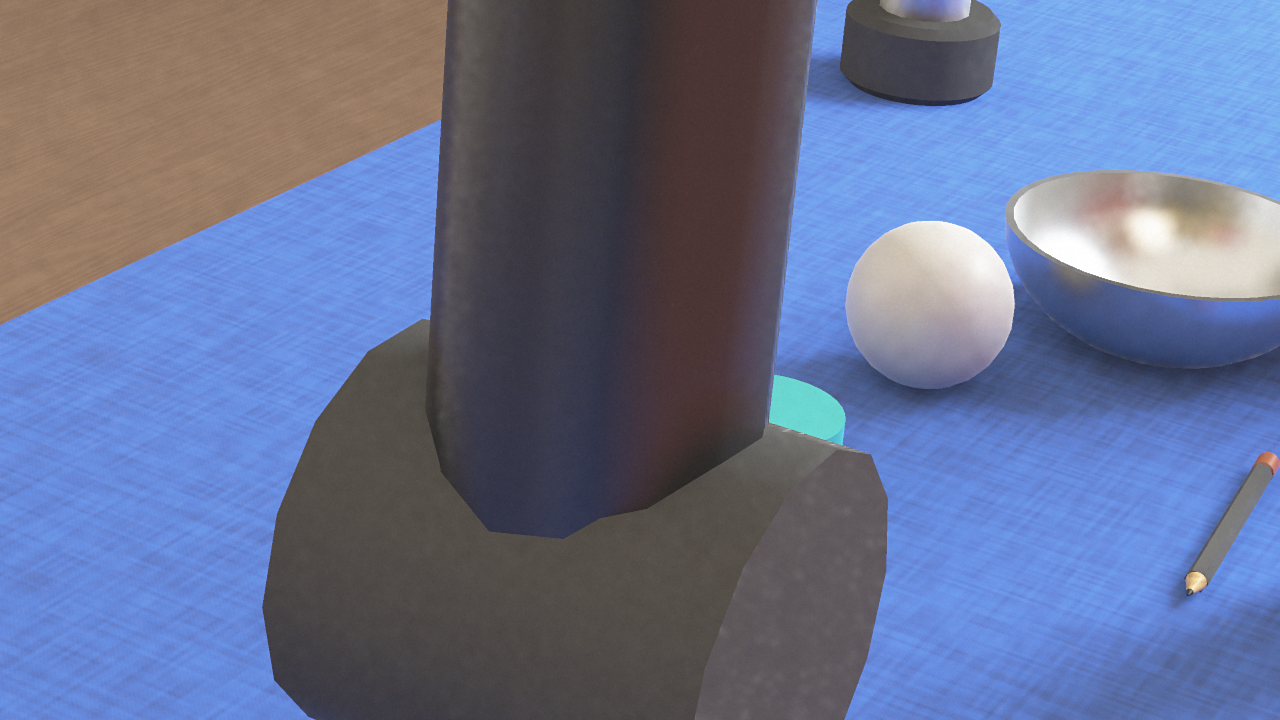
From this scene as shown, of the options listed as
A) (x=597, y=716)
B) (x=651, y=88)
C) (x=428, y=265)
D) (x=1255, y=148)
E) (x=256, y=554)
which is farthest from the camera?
(x=1255, y=148)

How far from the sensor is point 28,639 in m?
0.727

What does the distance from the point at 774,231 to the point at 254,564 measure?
30.6cm

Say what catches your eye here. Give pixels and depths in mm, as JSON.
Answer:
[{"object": "ball", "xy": [930, 304], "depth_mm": 880}]

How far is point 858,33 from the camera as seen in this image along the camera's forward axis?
46.36 inches

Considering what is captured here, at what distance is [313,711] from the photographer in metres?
0.568

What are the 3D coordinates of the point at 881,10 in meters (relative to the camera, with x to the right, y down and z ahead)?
(0.106, -0.154, 1.182)

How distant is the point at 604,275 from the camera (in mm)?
495

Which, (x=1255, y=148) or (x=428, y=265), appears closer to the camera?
(x=428, y=265)

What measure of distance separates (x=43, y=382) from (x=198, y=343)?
0.190 feet

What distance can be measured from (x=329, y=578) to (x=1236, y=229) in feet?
1.798

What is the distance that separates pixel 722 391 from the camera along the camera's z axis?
1.687ft

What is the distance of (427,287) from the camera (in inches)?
37.75

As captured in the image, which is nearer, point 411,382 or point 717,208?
point 717,208

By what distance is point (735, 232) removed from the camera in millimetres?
500

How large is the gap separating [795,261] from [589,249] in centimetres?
51.9

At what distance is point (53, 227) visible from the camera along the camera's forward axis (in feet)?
8.593

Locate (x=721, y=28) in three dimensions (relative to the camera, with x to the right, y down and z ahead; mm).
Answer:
(15, -59, 480)
